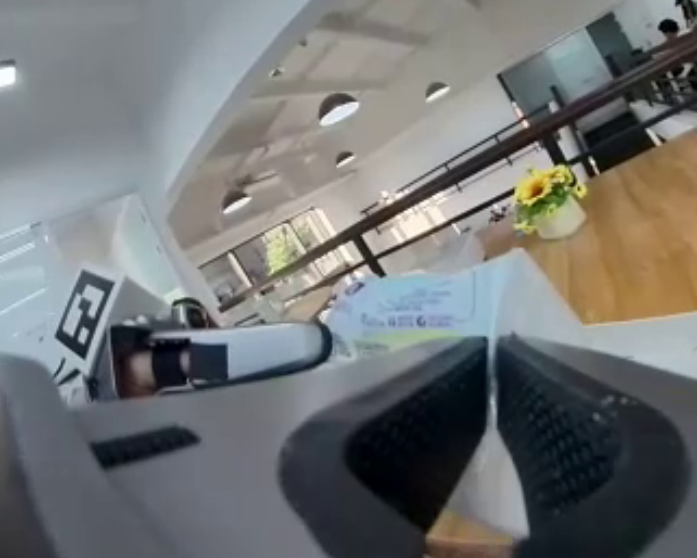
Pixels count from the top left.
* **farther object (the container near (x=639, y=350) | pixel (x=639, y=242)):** pixel (x=639, y=242)
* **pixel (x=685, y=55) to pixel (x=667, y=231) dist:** 102.2 cm
